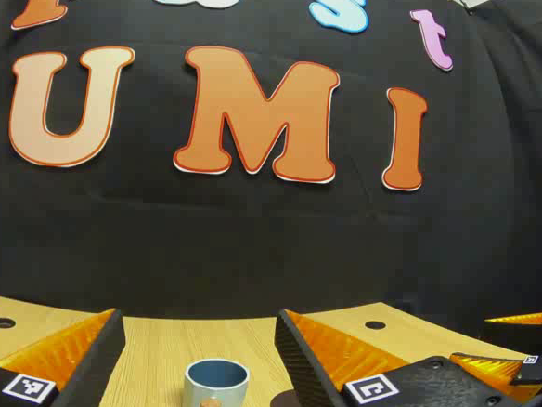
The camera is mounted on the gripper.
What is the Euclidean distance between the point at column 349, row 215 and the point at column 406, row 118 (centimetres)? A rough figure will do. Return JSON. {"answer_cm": 36}
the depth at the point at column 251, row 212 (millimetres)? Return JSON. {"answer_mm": 674}
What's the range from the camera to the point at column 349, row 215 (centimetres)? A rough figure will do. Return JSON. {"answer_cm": 75}
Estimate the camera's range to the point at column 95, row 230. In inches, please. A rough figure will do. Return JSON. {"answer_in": 23}
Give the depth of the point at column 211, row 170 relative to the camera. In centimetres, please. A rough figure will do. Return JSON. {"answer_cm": 63}
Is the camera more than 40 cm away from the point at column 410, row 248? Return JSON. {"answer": true}
